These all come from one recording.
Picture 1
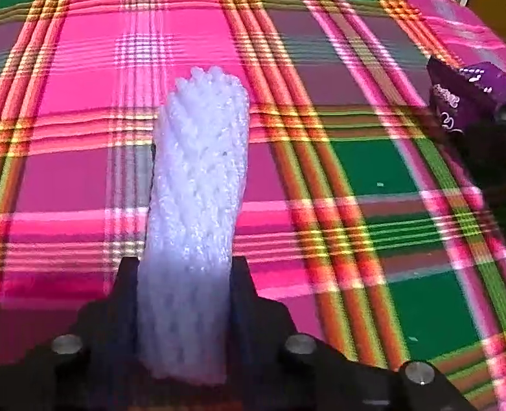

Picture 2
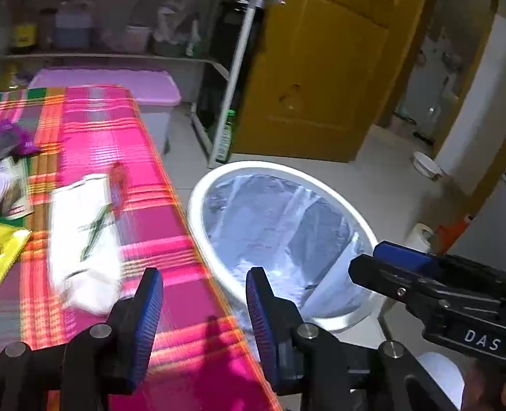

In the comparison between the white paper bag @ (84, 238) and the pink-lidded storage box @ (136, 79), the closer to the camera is the white paper bag.
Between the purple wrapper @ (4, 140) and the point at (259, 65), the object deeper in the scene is the point at (259, 65).
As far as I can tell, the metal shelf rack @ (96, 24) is 35.1 inches from the camera.
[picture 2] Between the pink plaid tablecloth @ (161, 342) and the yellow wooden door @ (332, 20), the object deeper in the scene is the yellow wooden door.
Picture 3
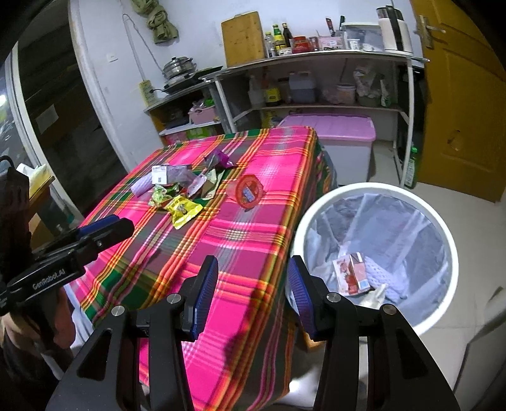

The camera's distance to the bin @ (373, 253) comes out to 12.4 inches.
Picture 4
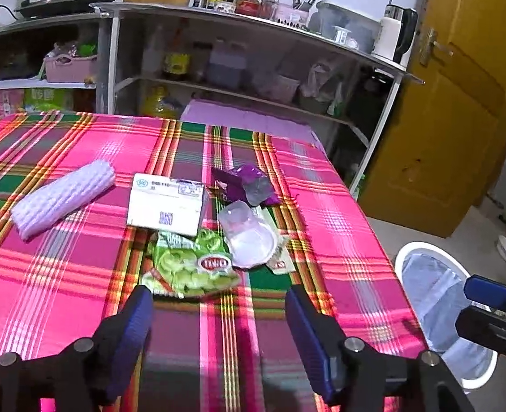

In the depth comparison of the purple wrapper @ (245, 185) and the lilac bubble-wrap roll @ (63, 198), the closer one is the lilac bubble-wrap roll.
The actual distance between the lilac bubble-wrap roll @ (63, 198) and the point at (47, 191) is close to 0.6 inches.
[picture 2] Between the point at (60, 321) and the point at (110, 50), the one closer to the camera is the point at (60, 321).
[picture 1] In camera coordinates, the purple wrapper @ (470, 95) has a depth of 6.9 inches.
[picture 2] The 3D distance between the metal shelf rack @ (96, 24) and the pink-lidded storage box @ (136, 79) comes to 13.2 inches.
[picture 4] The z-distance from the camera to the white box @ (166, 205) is 7.2 inches.
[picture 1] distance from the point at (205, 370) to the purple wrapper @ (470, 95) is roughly 6.9 inches
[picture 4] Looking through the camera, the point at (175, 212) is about 7.2 inches away.
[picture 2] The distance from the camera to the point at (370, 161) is 73.2 inches.
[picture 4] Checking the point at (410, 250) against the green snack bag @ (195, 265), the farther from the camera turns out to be the point at (410, 250).
